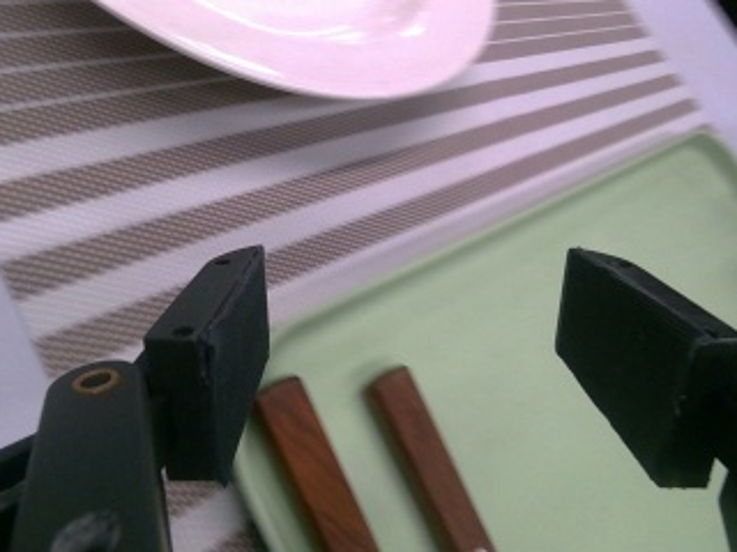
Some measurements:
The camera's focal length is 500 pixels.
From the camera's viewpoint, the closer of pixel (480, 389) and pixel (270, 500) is pixel (270, 500).
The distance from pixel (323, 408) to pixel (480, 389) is 2.4 in.
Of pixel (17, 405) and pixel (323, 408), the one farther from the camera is pixel (323, 408).
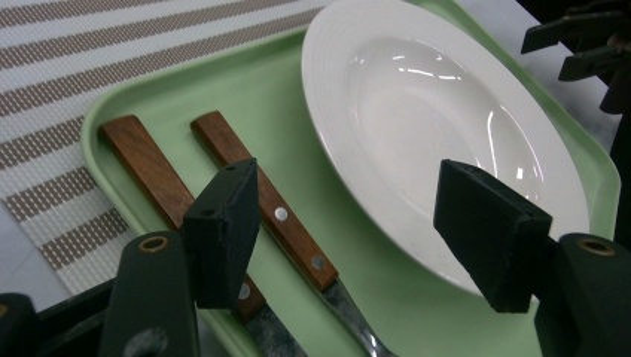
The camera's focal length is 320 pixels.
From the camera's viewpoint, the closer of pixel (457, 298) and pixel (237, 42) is pixel (457, 298).
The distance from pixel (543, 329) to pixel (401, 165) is 5.5 in.
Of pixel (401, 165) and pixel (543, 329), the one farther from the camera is pixel (401, 165).
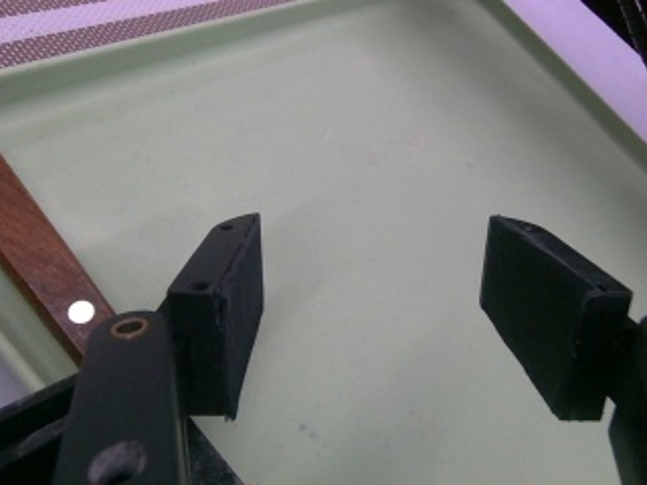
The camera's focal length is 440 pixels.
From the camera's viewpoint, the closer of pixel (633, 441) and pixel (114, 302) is pixel (633, 441).
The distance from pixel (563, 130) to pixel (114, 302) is 11.8 in.
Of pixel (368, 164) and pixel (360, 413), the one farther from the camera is pixel (368, 164).
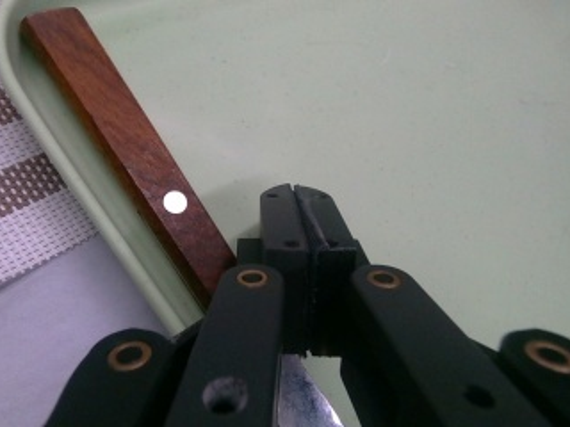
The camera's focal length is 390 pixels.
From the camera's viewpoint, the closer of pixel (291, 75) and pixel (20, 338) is pixel (20, 338).
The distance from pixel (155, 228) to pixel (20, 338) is 1.5 in.
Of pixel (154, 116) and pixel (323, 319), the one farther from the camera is pixel (154, 116).
